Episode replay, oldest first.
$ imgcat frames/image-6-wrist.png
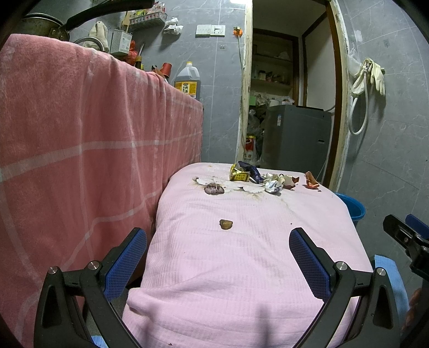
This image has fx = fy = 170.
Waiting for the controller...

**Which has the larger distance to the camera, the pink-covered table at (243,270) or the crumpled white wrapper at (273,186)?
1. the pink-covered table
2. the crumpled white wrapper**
2. the crumpled white wrapper

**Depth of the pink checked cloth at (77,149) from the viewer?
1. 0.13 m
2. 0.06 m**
1. 0.13 m

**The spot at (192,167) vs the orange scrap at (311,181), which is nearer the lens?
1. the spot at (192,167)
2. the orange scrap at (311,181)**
2. the orange scrap at (311,181)

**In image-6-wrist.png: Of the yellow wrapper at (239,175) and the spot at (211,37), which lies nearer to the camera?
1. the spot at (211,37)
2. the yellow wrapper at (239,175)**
2. the yellow wrapper at (239,175)

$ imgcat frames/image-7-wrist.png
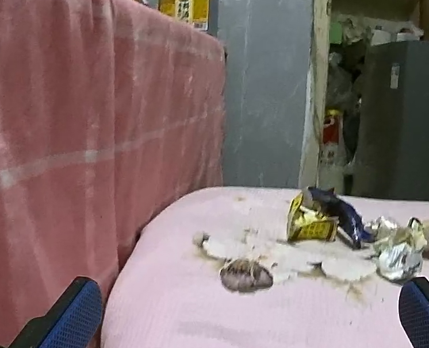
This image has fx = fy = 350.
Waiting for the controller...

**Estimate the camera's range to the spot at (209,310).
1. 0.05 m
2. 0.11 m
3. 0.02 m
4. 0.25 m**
4. 0.25 m

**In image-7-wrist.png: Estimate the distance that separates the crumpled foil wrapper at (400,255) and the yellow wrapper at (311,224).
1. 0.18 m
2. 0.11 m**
2. 0.11 m

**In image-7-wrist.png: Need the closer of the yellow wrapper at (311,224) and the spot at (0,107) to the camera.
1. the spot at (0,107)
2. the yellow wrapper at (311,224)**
1. the spot at (0,107)

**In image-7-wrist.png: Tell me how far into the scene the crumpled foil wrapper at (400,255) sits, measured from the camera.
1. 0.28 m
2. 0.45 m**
1. 0.28 m

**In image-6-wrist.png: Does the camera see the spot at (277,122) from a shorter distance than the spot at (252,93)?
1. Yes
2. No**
1. Yes

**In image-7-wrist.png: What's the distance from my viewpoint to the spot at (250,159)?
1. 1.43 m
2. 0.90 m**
2. 0.90 m

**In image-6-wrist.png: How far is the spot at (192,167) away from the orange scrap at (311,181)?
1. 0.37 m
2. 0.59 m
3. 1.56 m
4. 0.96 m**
1. 0.37 m

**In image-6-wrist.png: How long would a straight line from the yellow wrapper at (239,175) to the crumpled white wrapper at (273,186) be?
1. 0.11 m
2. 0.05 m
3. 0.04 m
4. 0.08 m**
1. 0.11 m

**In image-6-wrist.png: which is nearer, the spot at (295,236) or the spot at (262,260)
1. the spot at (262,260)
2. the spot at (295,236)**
2. the spot at (295,236)

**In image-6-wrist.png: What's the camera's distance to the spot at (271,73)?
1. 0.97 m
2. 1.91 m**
2. 1.91 m

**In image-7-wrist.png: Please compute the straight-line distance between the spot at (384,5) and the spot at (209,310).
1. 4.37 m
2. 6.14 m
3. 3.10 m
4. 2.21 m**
4. 2.21 m

